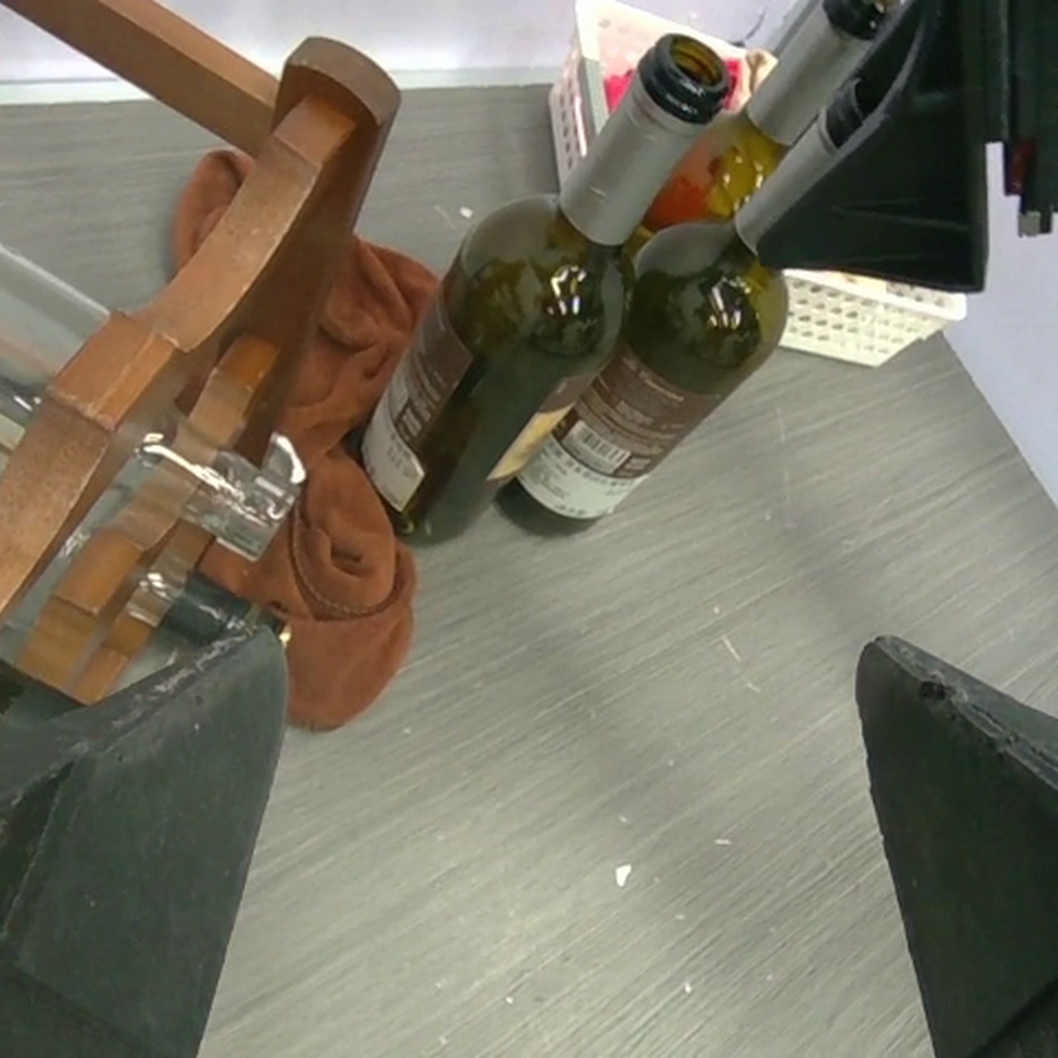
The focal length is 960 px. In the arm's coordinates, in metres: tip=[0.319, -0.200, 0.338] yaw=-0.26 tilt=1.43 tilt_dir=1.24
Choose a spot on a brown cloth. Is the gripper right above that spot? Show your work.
Brown cloth: at (333, 574)
Going straight down, the gripper lands at: (255, 931)
Offset right in the picture ≈ 0.004 m
Offset up in the picture ≈ 0.149 m
Picture right, in the arm's axes = (cos(yaw), sin(yaw)) = (cos(-0.26), sin(-0.26)) = (0.966, -0.257)
Picture up, in the arm's axes = (-sin(yaw), cos(yaw)) = (0.257, 0.966)
Move = offset right × picture right + offset up × picture up = 0.004 × (0.966, -0.257) + 0.149 × (0.257, 0.966) = (0.042, 0.143) m
Target = tip + move = (0.319, -0.200) + (0.042, 0.143) = (0.361, -0.057) m
Distance to move = √(0.042² + 0.143²) = 0.149 m
Lined up (within 0.02 m)? 0.149 ≥ 0.02, so no
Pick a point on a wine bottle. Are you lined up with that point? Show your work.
Wine bottle: at (710, 298)
Going straight down, the gripper lands at: (255, 931)
Offset right in the picture ≈ 0.112 m
Offset up in the picture ≈ 0.221 m
Picture right, in the arm's axes = (cos(yaw), sin(yaw)) = (cos(-0.26), sin(-0.26)) = (0.966, -0.257)
Picture up, in the arm's axes = (-sin(yaw), cos(yaw)) = (0.257, 0.966)
Move = offset right × picture right + offset up × picture up = 0.112 × (0.966, -0.257) + 0.221 × (0.257, 0.966) = (0.165, 0.185) m
Target = tip + move = (0.319, -0.200) + (0.165, 0.185) = (0.484, -0.015) m
Distance to move = √(0.165² + 0.185²) = 0.248 m
Lined up (within 0.02 m)? 0.248 ≥ 0.02, so no
